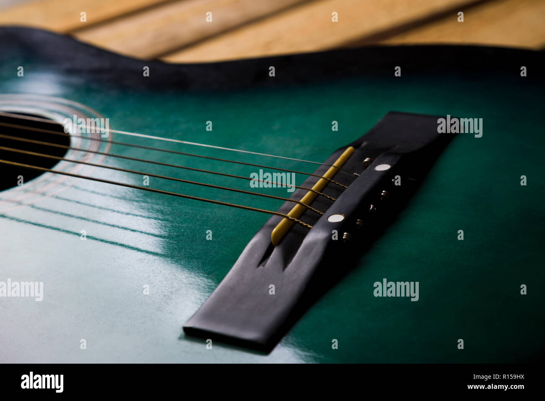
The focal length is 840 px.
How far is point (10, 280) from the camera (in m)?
0.406
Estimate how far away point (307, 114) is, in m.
0.518
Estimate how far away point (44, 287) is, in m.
0.397
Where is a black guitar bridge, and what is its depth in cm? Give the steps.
Location: (327, 241)
Edges: (218, 339), (436, 116)
Apparent span = sqrt((436 - 218)**2 + (339 - 116)**2) = 312 px
Actual span ~ 14.5 cm
Depth = focal length * actual span / apparent span = 840 * 14.5 / 312 = 39.0 cm
